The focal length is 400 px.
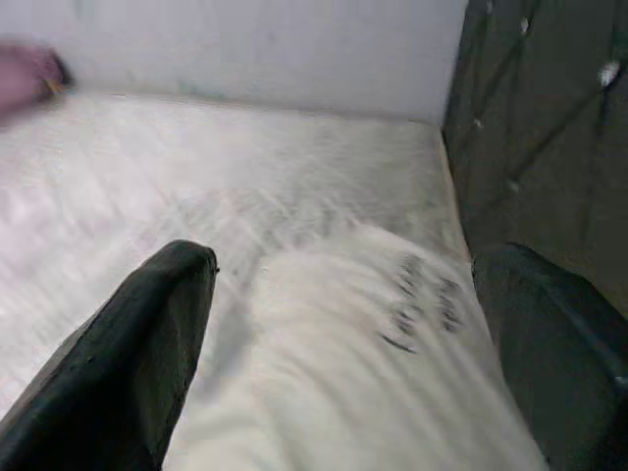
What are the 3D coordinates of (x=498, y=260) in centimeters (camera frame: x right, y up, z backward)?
(4.3, -0.6, -9.4)

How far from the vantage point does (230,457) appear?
0.27 metres

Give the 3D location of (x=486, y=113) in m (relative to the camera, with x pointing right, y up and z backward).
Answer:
(0.295, 0.206, -0.686)

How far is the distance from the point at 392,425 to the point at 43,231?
715 mm

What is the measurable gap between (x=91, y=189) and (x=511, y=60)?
81.1 cm

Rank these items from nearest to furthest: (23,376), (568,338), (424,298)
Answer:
(568,338)
(424,298)
(23,376)

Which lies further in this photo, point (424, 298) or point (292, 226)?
point (292, 226)

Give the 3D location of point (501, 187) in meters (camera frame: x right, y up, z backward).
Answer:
(0.260, 0.063, -0.555)

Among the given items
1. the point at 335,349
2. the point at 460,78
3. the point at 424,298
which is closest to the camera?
the point at 335,349

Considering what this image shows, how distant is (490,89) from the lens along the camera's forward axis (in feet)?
2.21

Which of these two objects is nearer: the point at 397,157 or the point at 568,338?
the point at 568,338

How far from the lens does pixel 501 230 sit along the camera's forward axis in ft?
1.75

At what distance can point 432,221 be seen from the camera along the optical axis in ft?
2.54

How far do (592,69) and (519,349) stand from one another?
0.39 metres

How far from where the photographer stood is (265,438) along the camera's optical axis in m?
0.28

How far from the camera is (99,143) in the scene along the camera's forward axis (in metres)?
1.01

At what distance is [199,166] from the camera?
0.92m

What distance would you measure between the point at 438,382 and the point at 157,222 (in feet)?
1.97

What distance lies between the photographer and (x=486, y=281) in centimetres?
10.0

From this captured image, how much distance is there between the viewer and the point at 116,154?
960mm

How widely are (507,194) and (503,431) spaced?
33.1cm

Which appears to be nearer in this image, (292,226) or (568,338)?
(568,338)

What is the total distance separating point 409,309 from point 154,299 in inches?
13.11
